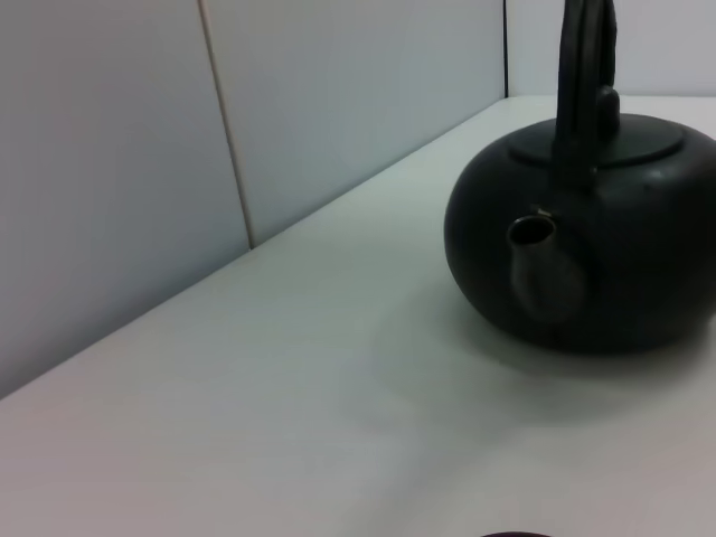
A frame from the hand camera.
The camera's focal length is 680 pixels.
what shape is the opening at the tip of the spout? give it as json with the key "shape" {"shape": "round"}
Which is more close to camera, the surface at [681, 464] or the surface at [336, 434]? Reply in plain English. The surface at [681, 464], I think.
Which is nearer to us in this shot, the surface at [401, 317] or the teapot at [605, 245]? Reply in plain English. The teapot at [605, 245] is closer.
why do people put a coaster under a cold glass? it keeps moisture from the glass from leaving marks on the table.
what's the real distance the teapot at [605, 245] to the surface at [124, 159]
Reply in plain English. roughly 258 millimeters
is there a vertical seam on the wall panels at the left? yes, there is
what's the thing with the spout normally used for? brewing and pouring tea
